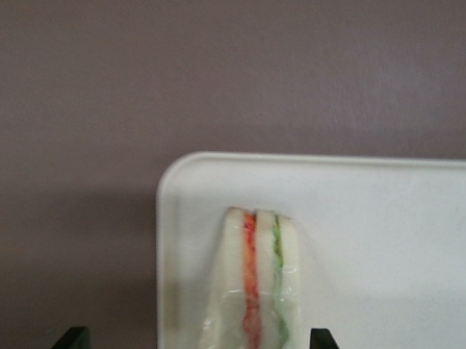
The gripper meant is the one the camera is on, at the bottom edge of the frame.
- the tray seen at 421,266 ahead of fingertips along the tool axis: 0.103 m
- the sandwich seen at 257,314 ahead of fingertips along the tool axis: 0.058 m
- lateral correction for the tray seen at 421,266: right
- L/R offset from the jaws to the sandwich seen at 257,314: right 0.028 m
